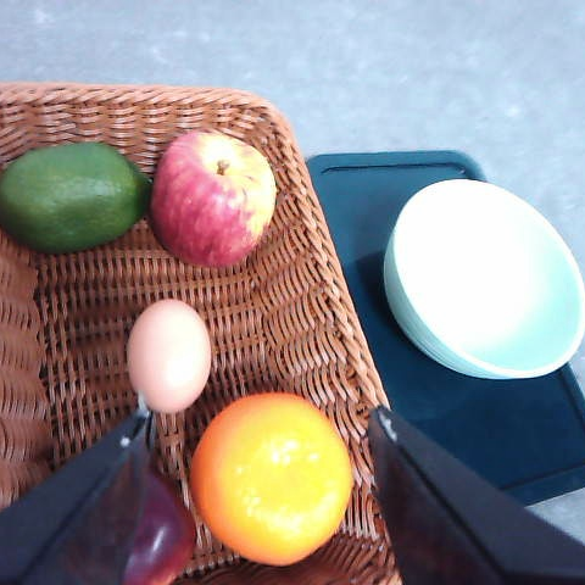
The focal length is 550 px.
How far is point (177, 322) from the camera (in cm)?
29.0
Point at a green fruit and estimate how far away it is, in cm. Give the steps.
Location: (65, 198)
Edges: (70, 144), (70, 251)
Size in the image = 251 - 144 = 107 px
Real size ~ 5.7 cm
Depth = focal length * real size / size in the image = 550 * 5.7 / 107 = 29.3 cm
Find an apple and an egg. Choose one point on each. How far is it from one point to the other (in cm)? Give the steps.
Apple: at (215, 183), depth ~ 29.5 cm
Egg: at (168, 347), depth ~ 28.1 cm
Offset in the image plane ~ 8.9 cm
Depth offset = 29.5 - 28.1 = 1.4 cm
Straight-line distance = sqrt(offset in the image plane**2 + depth offset**2) = sqrt(8.9**2 + 1.4**2) = 9.0 cm
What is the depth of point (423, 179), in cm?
45.4
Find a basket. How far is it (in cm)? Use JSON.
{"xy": [38, 322], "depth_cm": 30.6}
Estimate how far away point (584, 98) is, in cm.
57.5
